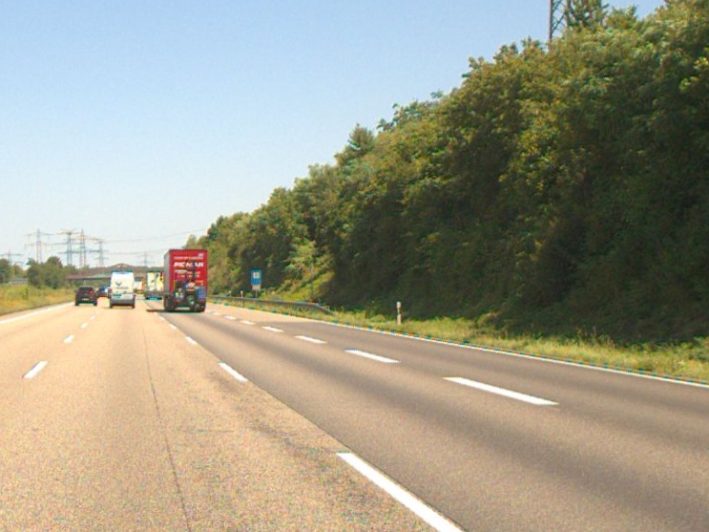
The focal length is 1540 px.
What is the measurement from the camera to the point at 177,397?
22487 mm

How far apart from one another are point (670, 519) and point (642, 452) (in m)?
4.45

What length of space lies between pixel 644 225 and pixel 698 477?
32390 mm

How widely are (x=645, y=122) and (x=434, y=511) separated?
3450cm

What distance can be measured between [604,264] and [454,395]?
82.9 ft

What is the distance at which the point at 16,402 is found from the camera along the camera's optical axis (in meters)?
21.0

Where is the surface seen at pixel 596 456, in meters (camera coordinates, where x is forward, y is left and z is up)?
(15.14, -2.29, -1.73)

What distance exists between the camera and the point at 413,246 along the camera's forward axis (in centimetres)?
7663

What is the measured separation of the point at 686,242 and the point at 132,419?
26251 millimetres

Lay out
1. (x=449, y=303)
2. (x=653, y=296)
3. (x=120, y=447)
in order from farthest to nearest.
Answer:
(x=449, y=303) → (x=653, y=296) → (x=120, y=447)

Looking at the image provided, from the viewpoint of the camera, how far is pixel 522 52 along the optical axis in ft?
221

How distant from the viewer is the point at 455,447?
1564 centimetres

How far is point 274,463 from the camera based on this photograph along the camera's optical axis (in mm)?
14069

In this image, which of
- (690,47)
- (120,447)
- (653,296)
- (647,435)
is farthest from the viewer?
(653,296)

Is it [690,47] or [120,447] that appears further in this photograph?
[690,47]

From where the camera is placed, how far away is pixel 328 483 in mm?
12638

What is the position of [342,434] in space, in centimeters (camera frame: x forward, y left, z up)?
(1710, 15, -176)

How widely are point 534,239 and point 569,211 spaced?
94.8 inches

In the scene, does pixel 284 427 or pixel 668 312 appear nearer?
pixel 284 427

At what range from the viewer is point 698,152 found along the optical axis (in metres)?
41.5

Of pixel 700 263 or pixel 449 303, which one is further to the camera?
pixel 449 303

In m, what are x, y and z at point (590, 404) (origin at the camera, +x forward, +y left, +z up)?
(22.01, -3.23, -1.83)

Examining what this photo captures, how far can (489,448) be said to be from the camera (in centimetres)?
1585
